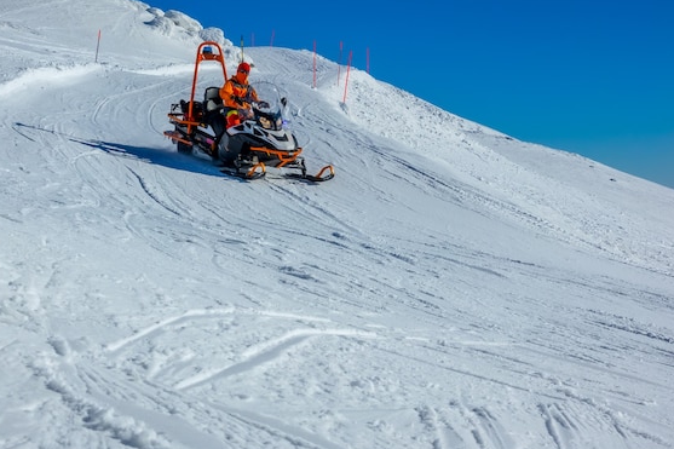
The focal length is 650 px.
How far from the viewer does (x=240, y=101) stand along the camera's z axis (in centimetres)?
1238

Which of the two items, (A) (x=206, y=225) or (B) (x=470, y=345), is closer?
(B) (x=470, y=345)

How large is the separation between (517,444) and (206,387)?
5.67 ft

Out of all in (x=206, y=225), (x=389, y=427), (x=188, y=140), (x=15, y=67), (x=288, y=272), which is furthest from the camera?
(x=15, y=67)

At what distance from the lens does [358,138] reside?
50.8 ft

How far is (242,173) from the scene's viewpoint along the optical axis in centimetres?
1144

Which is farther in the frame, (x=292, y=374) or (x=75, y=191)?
(x=75, y=191)

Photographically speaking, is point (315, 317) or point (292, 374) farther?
point (315, 317)

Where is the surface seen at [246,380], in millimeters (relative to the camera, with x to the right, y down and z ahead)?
(-534, 919, 3859)

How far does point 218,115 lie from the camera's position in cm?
1262

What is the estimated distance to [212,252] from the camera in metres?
7.20

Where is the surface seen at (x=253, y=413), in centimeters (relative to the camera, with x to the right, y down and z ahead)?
(-44, 99, 344)

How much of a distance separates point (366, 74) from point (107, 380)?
2587cm

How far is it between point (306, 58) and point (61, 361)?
110 feet

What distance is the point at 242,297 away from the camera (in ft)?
18.5

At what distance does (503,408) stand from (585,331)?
7.92ft

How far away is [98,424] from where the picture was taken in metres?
3.08

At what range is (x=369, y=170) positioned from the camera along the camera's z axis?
43.7 feet

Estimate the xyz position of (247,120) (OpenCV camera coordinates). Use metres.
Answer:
(-1.62, -1.88, 11.91)

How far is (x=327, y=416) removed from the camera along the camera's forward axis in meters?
3.50

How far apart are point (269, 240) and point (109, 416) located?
16.5 feet

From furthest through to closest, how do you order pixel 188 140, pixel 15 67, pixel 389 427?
pixel 15 67 > pixel 188 140 > pixel 389 427

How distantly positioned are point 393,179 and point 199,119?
4068 millimetres
